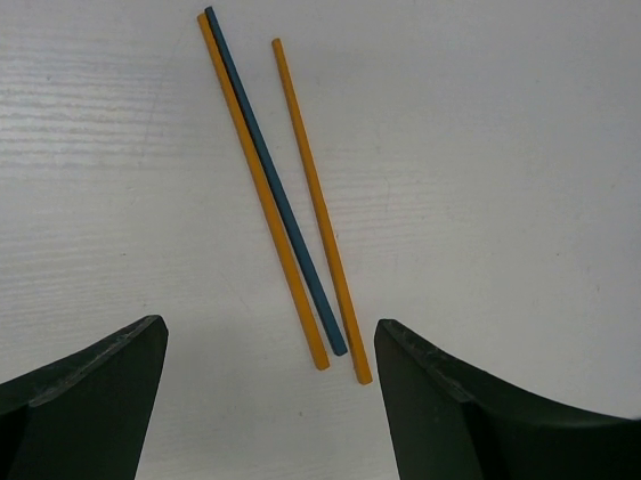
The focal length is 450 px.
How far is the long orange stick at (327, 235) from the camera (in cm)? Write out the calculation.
True size ≈ 18.7 cm
Endpoints: (276, 39), (366, 383)
Apparent size = √((366 - 276)² + (383 - 39)²) = 356 px
Depth = focal length × true size / apparent size = 450 × 18.7 / 356 = 23.6 cm
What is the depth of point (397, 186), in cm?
24.9
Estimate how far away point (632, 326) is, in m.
0.308
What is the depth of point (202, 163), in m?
0.218
